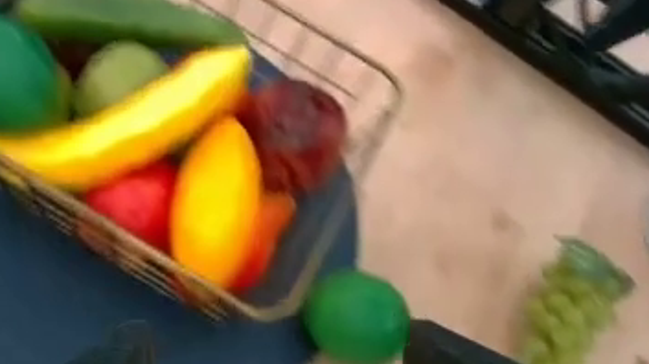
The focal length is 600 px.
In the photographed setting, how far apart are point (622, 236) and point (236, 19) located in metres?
0.438

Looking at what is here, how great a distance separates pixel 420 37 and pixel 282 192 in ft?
1.045

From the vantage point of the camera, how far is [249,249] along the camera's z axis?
36.7 cm

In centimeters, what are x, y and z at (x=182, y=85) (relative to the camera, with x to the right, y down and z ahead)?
(-8.9, -6.0, 37.0)

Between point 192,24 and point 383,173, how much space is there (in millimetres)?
228

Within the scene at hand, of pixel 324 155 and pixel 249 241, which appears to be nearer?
pixel 249 241

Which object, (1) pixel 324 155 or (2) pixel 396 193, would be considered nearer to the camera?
(1) pixel 324 155

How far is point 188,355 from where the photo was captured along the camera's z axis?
40.8 centimetres

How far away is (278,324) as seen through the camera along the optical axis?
1.466ft

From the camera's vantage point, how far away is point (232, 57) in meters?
0.389

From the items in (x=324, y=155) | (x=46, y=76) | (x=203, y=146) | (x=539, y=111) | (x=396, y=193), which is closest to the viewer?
(x=46, y=76)

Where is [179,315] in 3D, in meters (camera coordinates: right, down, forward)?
(-0.106, 0.097, 0.420)

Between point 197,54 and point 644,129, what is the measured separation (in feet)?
1.706

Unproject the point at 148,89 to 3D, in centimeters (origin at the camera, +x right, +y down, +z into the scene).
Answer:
(-11.2, -5.9, 37.0)

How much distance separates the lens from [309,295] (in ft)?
1.411

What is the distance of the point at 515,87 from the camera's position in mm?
693

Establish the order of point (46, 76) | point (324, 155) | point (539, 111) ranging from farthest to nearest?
point (539, 111) → point (324, 155) → point (46, 76)

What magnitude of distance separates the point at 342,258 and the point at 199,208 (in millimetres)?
181

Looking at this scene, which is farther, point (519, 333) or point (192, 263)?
point (519, 333)

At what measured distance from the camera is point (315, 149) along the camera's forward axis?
41.5 cm

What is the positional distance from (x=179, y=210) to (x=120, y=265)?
9.8cm

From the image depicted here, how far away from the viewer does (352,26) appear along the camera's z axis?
0.644 metres

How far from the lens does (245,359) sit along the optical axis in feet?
1.390
